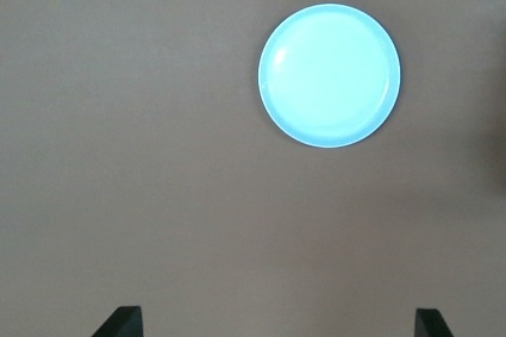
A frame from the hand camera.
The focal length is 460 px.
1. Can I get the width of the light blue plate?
186 millimeters.
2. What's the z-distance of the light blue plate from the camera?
615 millimeters.
